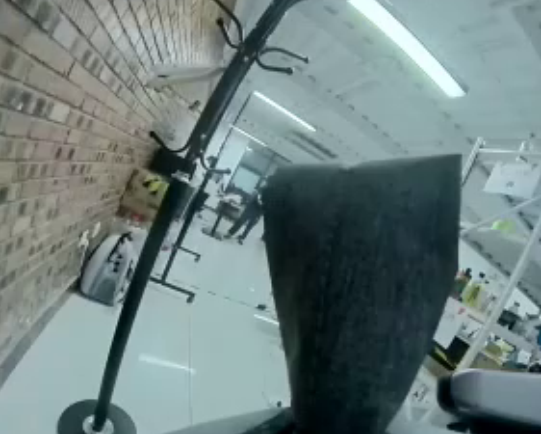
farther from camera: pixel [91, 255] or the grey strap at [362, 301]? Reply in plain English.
In terms of distance to the camera, between pixel [91, 255] and the grey strap at [362, 301] the larger belongs to pixel [91, 255].

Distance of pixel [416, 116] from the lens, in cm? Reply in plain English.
The distance from the camera to pixel [416, 116] is 341 cm.

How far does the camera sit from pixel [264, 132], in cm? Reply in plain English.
From the lens, pixel [264, 132] is about 489 cm away.

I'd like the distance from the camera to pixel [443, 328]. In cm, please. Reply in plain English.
The distance from the camera to pixel [443, 328] is 118 cm.

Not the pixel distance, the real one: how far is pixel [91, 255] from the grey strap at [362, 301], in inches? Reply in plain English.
Going straight from pixel [91, 255] to the grey strap at [362, 301] covers 80 in.

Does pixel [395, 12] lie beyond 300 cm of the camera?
No

